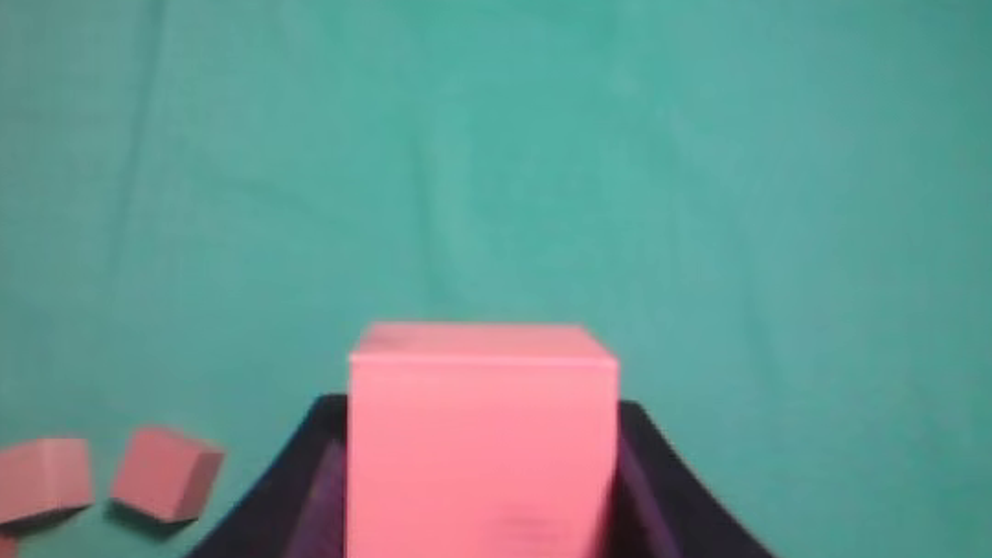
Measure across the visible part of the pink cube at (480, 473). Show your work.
Real size ≈ 2.9 cm
Opposite edges: (348, 471), (613, 476)
Apparent size = √((613 − 348)² + (476 − 471)²) = 265 px
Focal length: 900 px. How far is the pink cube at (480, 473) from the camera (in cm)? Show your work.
Distance from the camera = focal length × real size / apparent size = 900 × 2.9 / 265 = 9.8 cm
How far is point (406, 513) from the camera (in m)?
0.10
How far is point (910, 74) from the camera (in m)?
0.40
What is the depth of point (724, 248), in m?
0.39
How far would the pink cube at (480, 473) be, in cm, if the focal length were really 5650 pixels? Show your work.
Distance from the camera = focal length × real size / apparent size = 5650 × 2.9 / 265 = 61.8 cm
